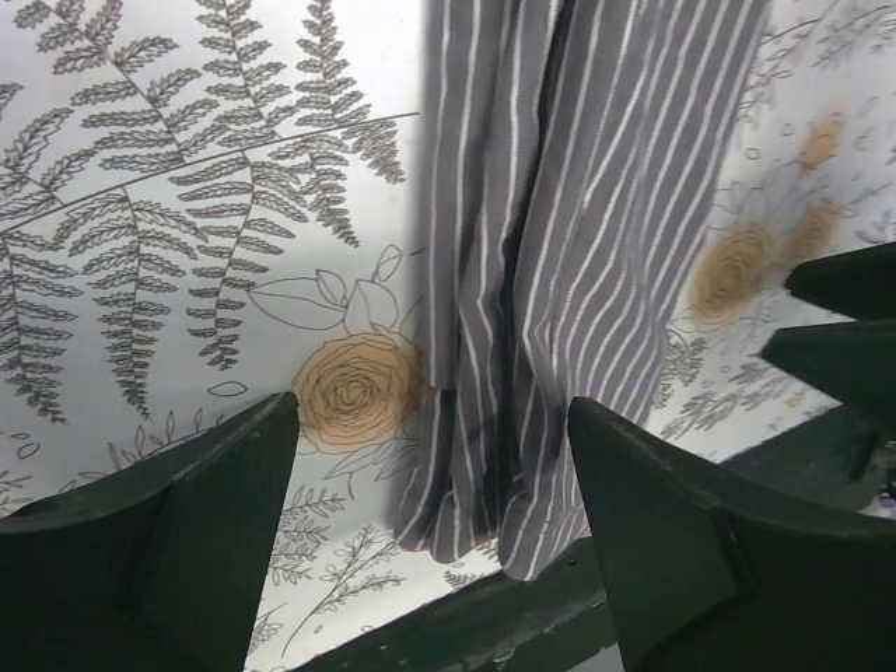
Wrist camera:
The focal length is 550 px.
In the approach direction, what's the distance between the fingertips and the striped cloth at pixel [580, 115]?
About 1.5 in along the axis.
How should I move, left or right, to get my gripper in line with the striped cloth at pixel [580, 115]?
Going by the photo, right.
